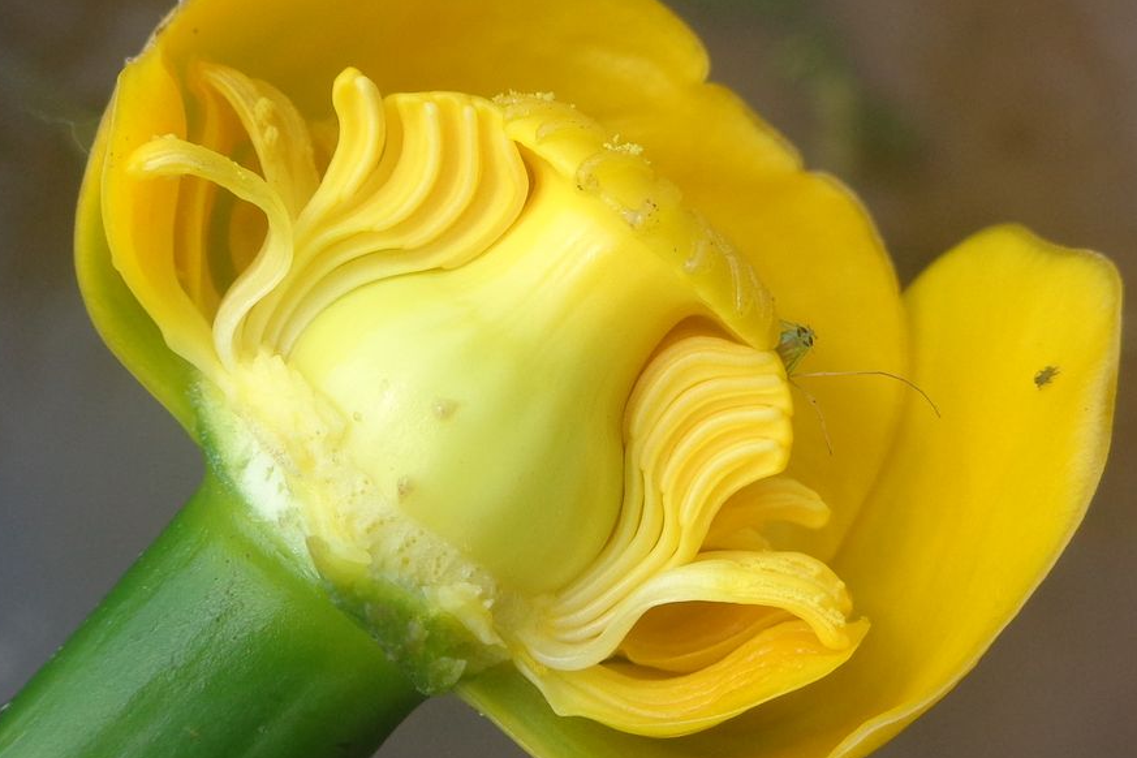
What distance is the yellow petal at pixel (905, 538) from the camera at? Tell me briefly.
From the lens, the yellow petal at pixel (905, 538) is about 9.3 cm away.

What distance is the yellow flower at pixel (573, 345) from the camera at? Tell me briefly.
From the lens, the yellow flower at pixel (573, 345) is about 8.6 cm away.

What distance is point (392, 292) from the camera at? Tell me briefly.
From the lens, point (392, 292) is about 8.7 cm away.

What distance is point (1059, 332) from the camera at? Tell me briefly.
From the lens, point (1059, 332) is about 8.8 cm away.

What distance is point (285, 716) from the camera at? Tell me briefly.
From the lens, point (285, 716) is about 8.9 cm away.

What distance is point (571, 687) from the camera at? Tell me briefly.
From the lens, point (571, 687) is about 8.8 cm away.

